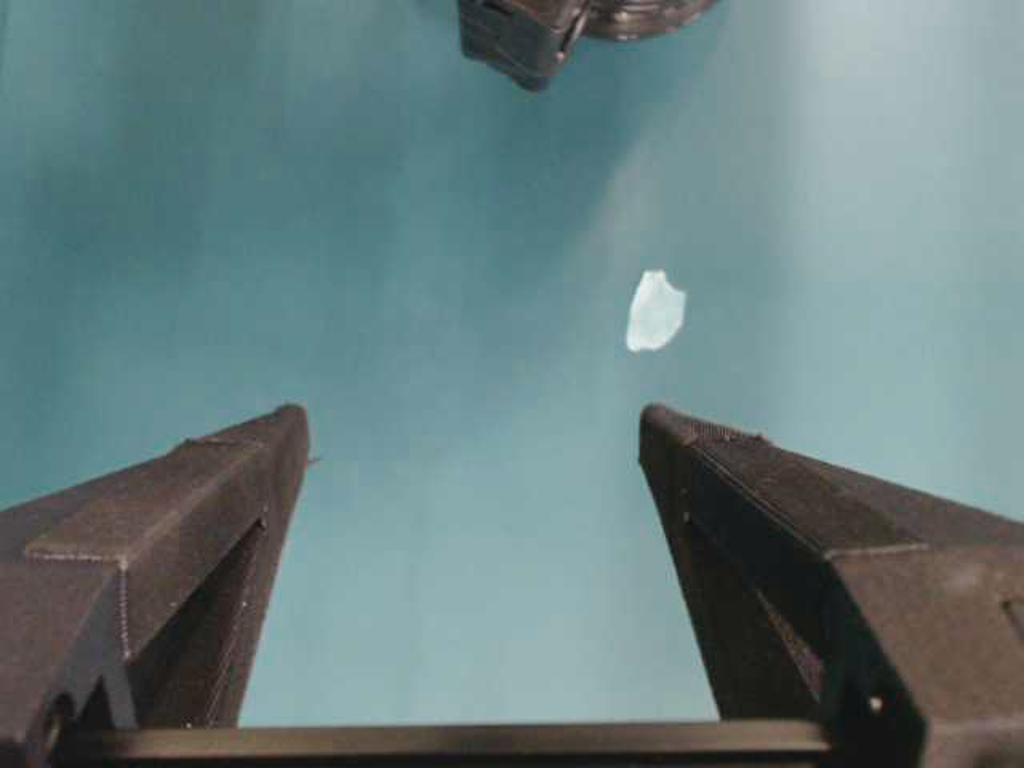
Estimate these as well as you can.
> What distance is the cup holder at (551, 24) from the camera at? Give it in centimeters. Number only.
17.2
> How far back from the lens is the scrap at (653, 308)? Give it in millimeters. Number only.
234
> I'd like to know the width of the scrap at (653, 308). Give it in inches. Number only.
0.5
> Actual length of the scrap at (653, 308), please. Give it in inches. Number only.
0.7
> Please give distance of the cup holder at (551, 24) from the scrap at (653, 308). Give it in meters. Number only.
0.080
